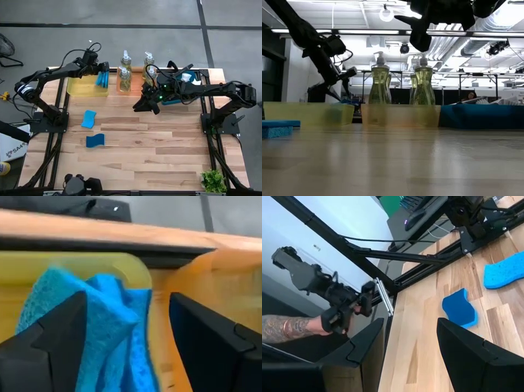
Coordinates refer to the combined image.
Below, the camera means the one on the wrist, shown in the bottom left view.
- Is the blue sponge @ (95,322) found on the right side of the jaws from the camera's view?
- No
